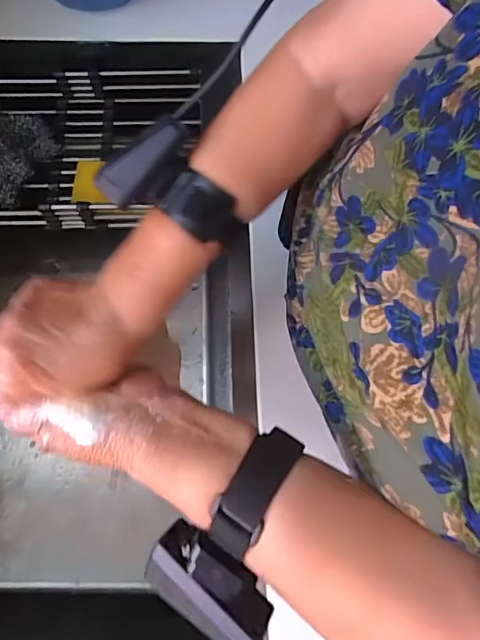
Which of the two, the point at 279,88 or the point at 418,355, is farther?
the point at 279,88

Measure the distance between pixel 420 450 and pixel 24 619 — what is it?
0.52 m

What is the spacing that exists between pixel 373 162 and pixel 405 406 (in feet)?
0.36

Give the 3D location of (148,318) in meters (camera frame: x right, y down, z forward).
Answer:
(-0.061, -0.007, 0.317)

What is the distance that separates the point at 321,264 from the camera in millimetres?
283

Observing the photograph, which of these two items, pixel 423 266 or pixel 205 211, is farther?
pixel 205 211

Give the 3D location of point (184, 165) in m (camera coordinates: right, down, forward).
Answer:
(-0.039, -0.106, 0.306)

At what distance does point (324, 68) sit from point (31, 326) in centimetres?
24.6

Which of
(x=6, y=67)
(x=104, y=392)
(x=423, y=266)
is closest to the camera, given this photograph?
(x=423, y=266)

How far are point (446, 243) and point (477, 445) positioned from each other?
76 mm

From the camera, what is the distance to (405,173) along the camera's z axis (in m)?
0.21

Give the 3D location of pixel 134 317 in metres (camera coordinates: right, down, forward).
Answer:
(-0.070, -0.007, 0.314)

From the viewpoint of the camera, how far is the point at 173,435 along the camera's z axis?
1.056 feet

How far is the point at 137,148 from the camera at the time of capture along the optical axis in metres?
0.29

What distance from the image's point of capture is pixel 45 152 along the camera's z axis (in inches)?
21.15

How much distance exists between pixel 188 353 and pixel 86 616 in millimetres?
284

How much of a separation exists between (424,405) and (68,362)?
0.20m

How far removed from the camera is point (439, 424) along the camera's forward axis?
0.758 feet

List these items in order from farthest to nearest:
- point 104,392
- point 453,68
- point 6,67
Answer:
point 6,67 → point 104,392 → point 453,68

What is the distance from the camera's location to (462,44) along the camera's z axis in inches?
7.05

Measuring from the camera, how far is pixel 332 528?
312 mm

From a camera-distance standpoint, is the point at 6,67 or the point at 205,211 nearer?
the point at 205,211

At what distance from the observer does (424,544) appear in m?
0.31
